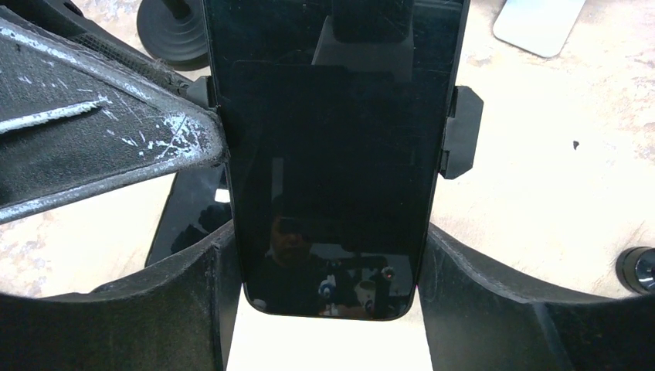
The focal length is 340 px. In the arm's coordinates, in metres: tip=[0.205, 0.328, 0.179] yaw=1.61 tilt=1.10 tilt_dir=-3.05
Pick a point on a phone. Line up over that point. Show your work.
Phone: pixel (335, 69)
Spot straight below the gripper: (330, 225)
Gap right in the picture ≈ 0.010 m
Gap up in the picture ≈ 0.039 m
Picture right, in the arm's axes = (cos(yaw), sin(yaw)) = (cos(1.61), sin(1.61)) = (-0.039, 0.999)
Picture up, in the arm's axes = (-sin(yaw), cos(yaw)) = (-0.999, -0.039)
Move = gap right · picture right + gap up · picture up = 0.010 · (-0.039, 0.999) + 0.039 · (-0.999, -0.039) = (-0.039, 0.008) m
Goal = tip + move = (0.205, 0.328) + (-0.039, 0.008) = (0.166, 0.336) m
Distance to move = √((-0.039)² + 0.008²) = 0.040 m
Already lined up (within 0.02 m)? 0.040 ≥ 0.02, so no
